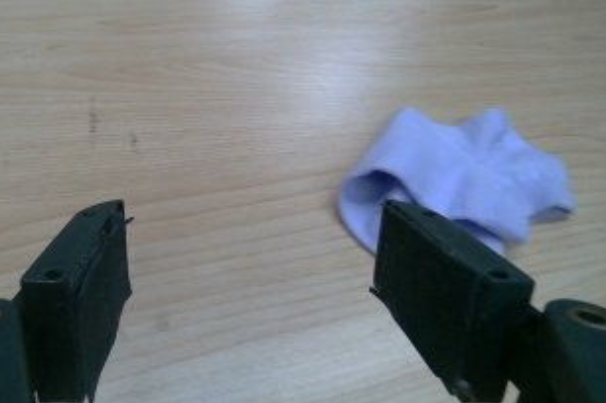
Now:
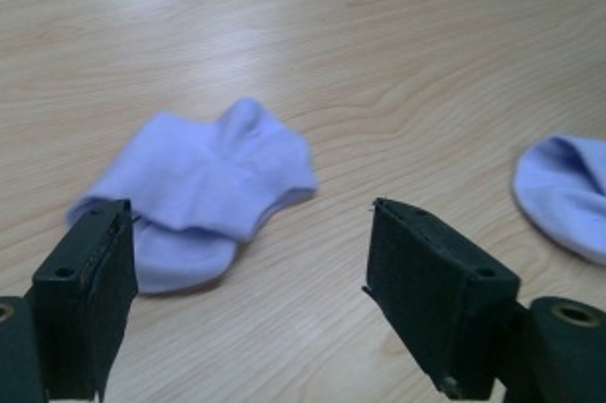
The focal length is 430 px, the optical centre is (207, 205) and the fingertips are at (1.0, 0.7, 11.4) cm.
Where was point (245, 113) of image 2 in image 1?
[497, 123]
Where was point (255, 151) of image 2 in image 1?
[509, 161]
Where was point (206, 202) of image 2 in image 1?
[476, 199]
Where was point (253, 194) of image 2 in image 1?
[516, 202]
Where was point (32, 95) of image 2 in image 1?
[275, 68]
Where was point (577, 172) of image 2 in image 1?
out of view
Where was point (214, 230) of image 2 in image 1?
[488, 227]
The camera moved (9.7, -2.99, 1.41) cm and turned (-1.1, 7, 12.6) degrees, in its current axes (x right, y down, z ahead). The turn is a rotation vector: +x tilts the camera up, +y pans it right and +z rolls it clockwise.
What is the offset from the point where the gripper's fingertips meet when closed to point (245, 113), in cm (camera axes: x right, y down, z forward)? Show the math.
Same point in image 1: (497, 123)
Lens distortion: small
Corrected for the turn = (497, 123) rotated by (1.1, -7, -12.6) degrees = (404, 68)
Parallax in x = 404 - 245 = 159 px
Pixels from centre = 404 - 207 = 197 px
Depth = (focal length · move right - pixels from centre · move ahead) / parallax = (430 · 9.7 - 197 · 1.41) / 159 = (4171 - 277.77) / 159 = 3893.23 / 159 = 24.5 cm
Right of the camera = (x - centre x) · depth / focal length = (245 - 207) · 24.5 / 430 = 2.2 cm
Down from the camera = (y - centre y) · depth / focal length = (113 - 205) · 24.5 / 430 = -5.2 cm
Offset = (right, down, depth) - fingertips = (2.2, -5.2, 24.5) - (1.0, 0.7, 11.4) = (1.2, -5.9, 13.1) cm
Would the fingertips close on that exact spot? no
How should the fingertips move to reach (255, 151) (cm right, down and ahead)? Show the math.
Same point in image 1: (509, 161)
Lens distortion: small
Corrected for the turn = (509, 161) rotated by (1.1, -7, -12.6) degrees = (422, 101)
Parallax in x = 422 - 255 = 167 px
Pixels from centre = 422 - 207 = 215 px
Depth = (focal length · move right - pixels from centre · move ahead) / parallax = (430 · 9.7 - 215 · 1.41) / 167 = (4171 - 303.15) / 167 = 3867.85 / 167 = 23.2 cm
Right of the camera = (x - centre x) · depth / focal length = (255 - 207) · 23.2 / 430 = 2.6 cm
Down from the camera = (y - centre y) · depth / focal length = (151 - 205) · 23.2 / 430 = -2.9 cm
Offset = (right, down, depth) - fingertips = (2.6, -2.9, 23.2) - (1.0, 0.7, 11.4) = (1.6, -3.6, 11.8) cm
Would the fingertips close on that exact spot? no
